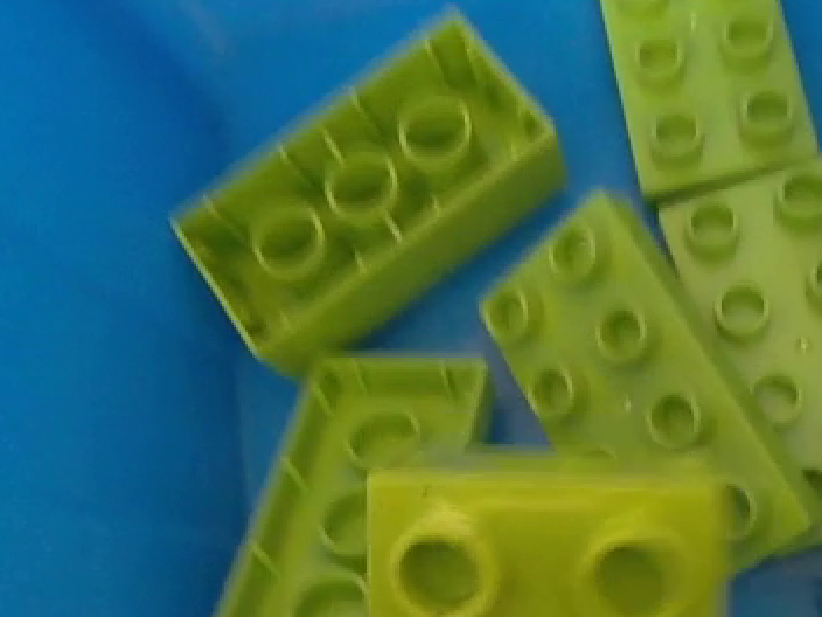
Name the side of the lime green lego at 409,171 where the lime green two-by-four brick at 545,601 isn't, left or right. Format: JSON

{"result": "left"}

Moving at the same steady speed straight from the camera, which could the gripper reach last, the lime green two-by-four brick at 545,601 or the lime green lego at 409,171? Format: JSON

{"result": "the lime green lego"}

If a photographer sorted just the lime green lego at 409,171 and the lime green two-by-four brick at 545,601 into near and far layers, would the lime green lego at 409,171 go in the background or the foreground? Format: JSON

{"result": "the background"}

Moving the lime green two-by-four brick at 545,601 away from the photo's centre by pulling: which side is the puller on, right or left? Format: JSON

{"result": "right"}

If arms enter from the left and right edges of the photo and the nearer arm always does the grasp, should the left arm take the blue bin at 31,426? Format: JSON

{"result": "yes"}

